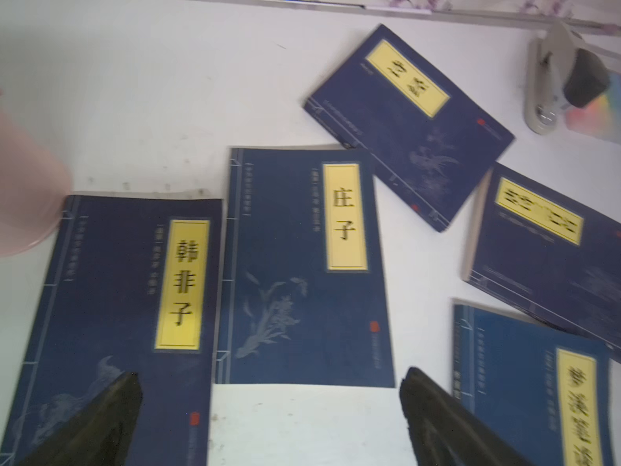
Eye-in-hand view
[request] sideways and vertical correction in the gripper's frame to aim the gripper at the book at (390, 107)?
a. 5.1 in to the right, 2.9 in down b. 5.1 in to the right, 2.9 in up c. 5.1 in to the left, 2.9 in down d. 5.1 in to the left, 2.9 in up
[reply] b.
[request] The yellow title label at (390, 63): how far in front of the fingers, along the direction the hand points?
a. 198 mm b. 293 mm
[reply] b.
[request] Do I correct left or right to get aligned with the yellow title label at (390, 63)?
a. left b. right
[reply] b.
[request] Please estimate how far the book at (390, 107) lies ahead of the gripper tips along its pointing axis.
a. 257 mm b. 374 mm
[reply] a.
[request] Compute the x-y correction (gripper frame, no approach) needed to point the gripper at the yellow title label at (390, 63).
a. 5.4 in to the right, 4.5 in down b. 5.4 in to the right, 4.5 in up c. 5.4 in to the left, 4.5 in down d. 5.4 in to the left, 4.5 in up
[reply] b.
